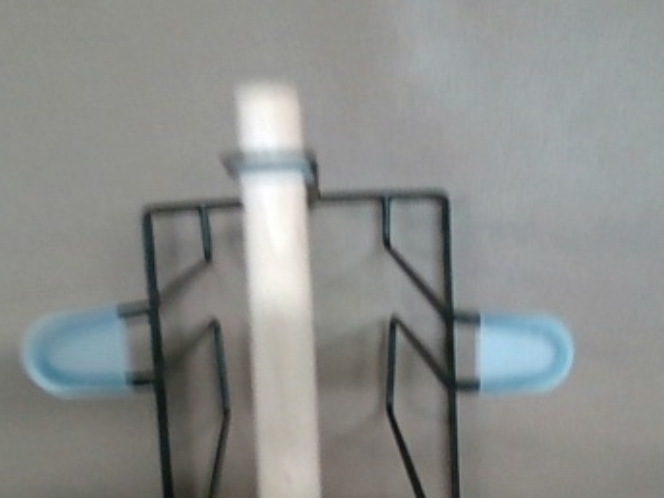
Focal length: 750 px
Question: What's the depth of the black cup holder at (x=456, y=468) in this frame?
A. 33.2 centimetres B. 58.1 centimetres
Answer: A. 33.2 centimetres

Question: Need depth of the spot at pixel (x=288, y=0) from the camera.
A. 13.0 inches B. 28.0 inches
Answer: A. 13.0 inches

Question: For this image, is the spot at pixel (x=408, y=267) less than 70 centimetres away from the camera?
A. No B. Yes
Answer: B. Yes

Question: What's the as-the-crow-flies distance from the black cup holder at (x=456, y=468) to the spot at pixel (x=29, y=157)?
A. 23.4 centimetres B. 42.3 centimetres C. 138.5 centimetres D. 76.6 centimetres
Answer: A. 23.4 centimetres

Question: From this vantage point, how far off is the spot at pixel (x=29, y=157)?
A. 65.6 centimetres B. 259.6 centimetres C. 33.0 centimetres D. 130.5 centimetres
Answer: C. 33.0 centimetres

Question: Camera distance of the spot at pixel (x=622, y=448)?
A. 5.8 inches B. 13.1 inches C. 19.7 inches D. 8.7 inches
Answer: B. 13.1 inches

